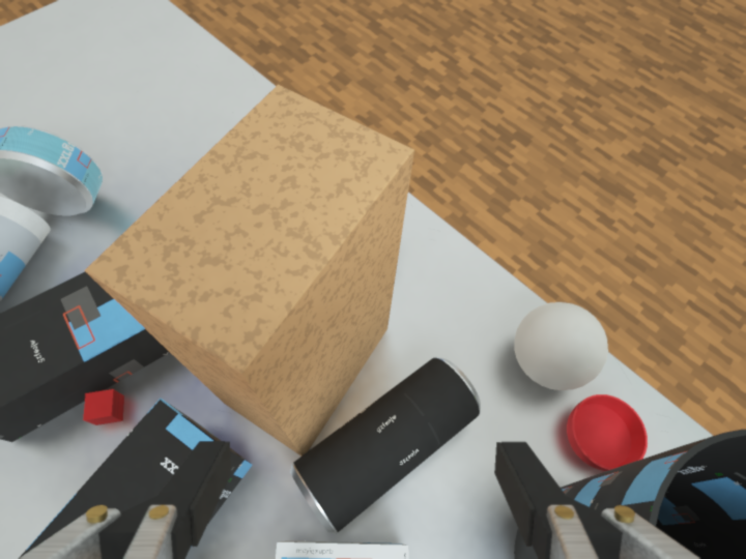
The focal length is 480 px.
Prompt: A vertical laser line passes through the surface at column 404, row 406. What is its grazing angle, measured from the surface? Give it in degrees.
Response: approx. 72 deg

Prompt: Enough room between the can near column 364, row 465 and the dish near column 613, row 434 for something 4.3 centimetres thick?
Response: yes

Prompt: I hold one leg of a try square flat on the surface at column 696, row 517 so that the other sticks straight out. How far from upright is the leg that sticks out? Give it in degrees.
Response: approx. 88 deg

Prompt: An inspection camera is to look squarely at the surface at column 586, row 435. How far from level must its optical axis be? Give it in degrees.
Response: approx. 90 deg

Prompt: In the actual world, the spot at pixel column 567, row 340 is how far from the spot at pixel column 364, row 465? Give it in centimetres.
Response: approx. 16.4 centimetres

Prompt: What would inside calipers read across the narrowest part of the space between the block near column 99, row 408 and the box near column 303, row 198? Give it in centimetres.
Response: approx. 7.6 centimetres

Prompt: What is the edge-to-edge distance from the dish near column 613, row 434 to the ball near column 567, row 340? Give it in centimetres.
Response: approx. 1.0 centimetres

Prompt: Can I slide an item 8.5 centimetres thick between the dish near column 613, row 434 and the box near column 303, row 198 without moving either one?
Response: yes

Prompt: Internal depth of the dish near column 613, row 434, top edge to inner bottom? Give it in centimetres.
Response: approx. 1.6 centimetres

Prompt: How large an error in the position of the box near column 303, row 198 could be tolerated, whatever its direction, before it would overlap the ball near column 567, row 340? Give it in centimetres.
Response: approx. 9.9 centimetres

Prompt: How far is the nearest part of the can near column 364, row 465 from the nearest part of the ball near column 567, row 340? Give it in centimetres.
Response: approx. 4.6 centimetres

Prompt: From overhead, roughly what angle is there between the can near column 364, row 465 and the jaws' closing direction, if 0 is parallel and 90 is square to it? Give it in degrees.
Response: approx. 37 deg

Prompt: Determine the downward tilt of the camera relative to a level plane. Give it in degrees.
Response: approx. 62 deg

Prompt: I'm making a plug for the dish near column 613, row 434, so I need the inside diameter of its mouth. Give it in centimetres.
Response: approx. 5.2 centimetres

